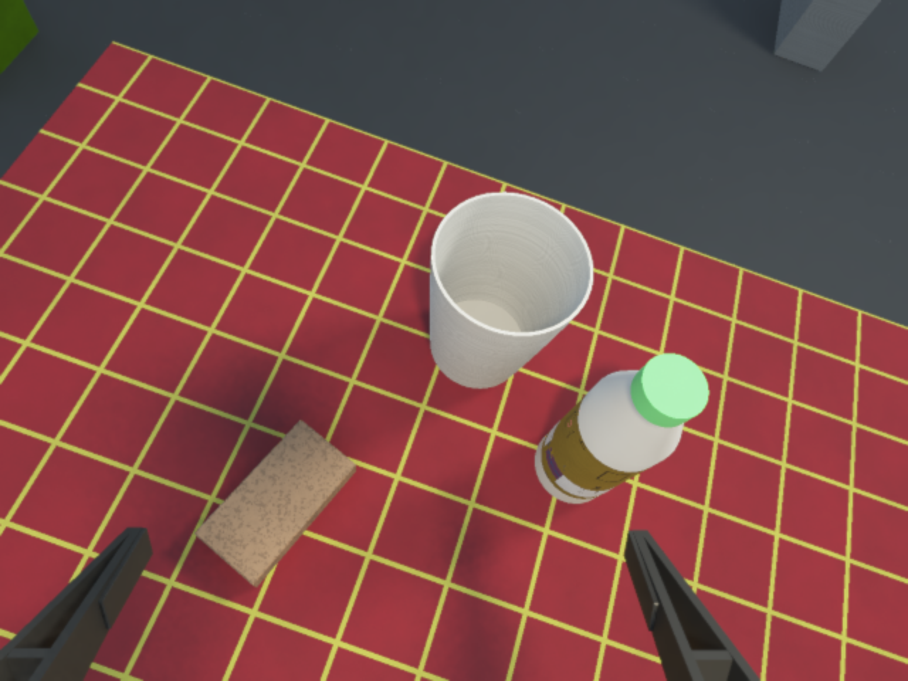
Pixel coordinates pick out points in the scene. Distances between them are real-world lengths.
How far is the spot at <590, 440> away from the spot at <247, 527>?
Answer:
0.189 metres.
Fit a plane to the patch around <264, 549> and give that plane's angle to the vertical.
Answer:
90°.
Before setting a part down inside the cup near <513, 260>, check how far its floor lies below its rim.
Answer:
0.103 metres.
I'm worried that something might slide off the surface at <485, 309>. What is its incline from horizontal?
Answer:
1°.
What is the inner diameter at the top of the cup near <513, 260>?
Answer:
0.083 metres.
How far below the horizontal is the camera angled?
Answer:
64°.
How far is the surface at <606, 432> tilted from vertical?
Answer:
21°.
